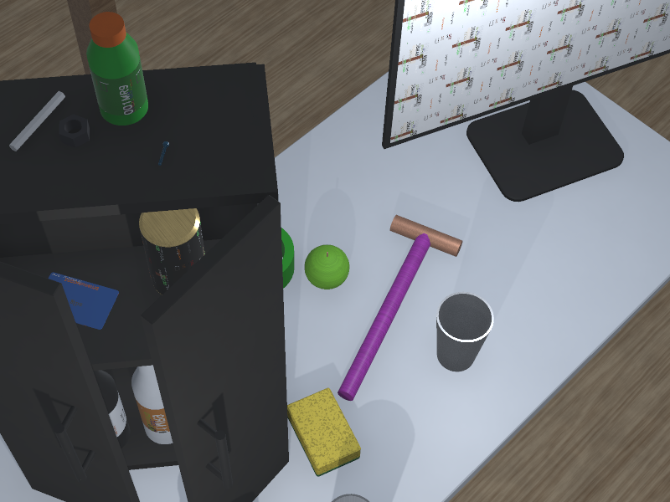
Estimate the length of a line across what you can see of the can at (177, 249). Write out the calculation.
Physical span ~ 6.3 cm
Opposite edges: (146, 254), (203, 246)
Span in pixels = sqrt((203 - 146)**2 + (254 - 246)**2) = 58 px
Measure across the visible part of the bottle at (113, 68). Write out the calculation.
Physical span ~ 4.5 cm
Opposite edges: (91, 73), (140, 63)
Span in pixels = sqrt((140 - 91)**2 + (73 - 63)**2) = 50 px
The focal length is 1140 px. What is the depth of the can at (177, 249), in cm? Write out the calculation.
Distance = focal length * physical span / span in pixels = 1140 * 6.3 / 58 = 123.8 cm
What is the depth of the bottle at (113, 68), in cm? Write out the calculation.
Distance = focal length * physical span / span in pixels = 1140 * 4.5 / 50 = 102.6 cm
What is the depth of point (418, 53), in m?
1.513
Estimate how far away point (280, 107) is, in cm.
306.8
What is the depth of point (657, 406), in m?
2.623
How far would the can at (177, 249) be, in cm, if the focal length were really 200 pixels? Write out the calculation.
Distance = focal length * physical span / span in pixels = 200 * 6.3 / 58 = 21.7 cm
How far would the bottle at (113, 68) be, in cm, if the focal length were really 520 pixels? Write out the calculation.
Distance = focal length * physical span / span in pixels = 520 * 4.5 / 50 = 46.8 cm
